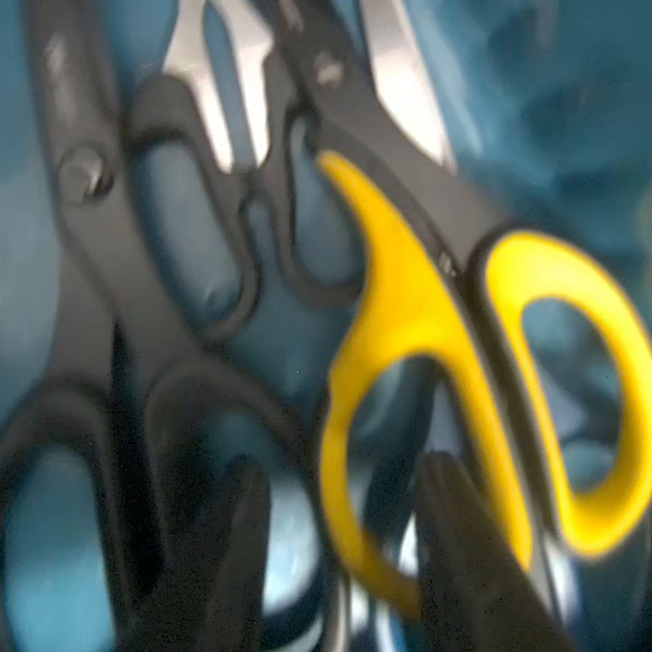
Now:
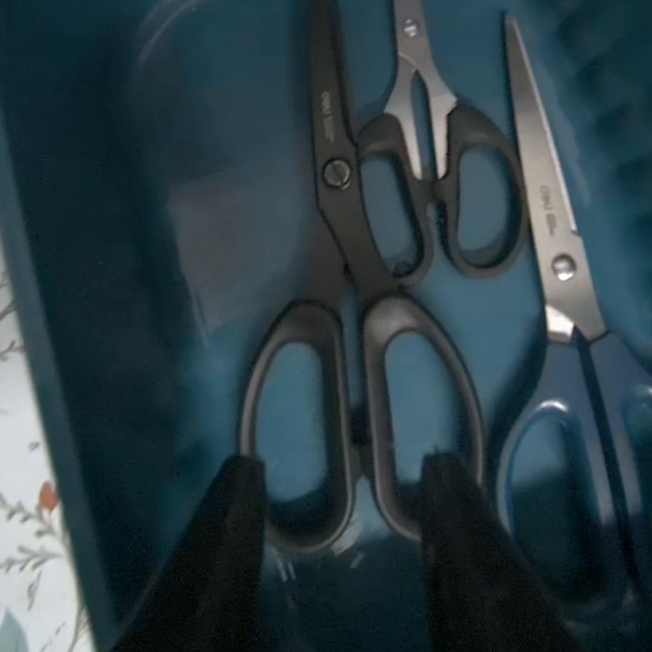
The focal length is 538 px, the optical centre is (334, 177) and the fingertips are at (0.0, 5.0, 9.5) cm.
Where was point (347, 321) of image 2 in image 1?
[122, 412]
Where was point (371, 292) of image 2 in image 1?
[157, 359]
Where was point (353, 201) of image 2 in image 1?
[119, 215]
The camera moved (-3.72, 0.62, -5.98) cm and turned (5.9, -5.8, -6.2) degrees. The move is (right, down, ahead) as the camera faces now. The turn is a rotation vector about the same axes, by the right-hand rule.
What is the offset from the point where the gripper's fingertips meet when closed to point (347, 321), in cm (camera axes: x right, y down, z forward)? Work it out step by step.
Match in image 1: (122, 412)
Lens distortion: small
Corrected for the turn = (122, 412) rotated by (-5.9, 5.8, 6.2) degrees = (147, 449)
Shift in x = 147 - 347 = -200 px
Pixels from centre = 147 - 334 = -187 px
Depth = (focal length * move right - pixels from centre * move ahead) / shift = (538 * (-3.72) - (-187) * (-5.98)) / (-200) = (-2001.36 - 1118.26) / (-200) = -3119.62 / (-200) = 15.6 cm
Right of the camera ≈ 0.4 cm
Down from the camera ≈ 3.9 cm
Offset = (right, down, depth) - fingertips = (0.4, 3.9, 15.6) - (0.0, 5.0, 9.5) = (0.4, -1.1, 6.1) cm
Between the fingers? no
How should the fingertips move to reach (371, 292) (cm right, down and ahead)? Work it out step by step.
Match in image 1: (157, 359)
Lens distortion: small
Corrected for the turn = (157, 359) rotated by (-5.9, 5.8, 6.2) degrees = (188, 399)
Shift in x = 188 - 371 = -183 px
Pixels from centre = 188 - 334 = -146 px
Depth = (focal length * move right - pixels from centre * move ahead) / shift = (538 * (-3.72) - (-146) * (-5.98)) / (-183) = (-2001.36 - 873.08) / (-183) = -2874.44 / (-183) = 15.7 cm
Right of the camera ≈ 1.1 cm
Down from the camera ≈ 3.1 cm
Offset = (right, down, depth) - fingertips = (1.1, 3.1, 15.7) - (0.0, 5.0, 9.5) = (1.1, -1.9, 6.2) cm
Between the fingers? no
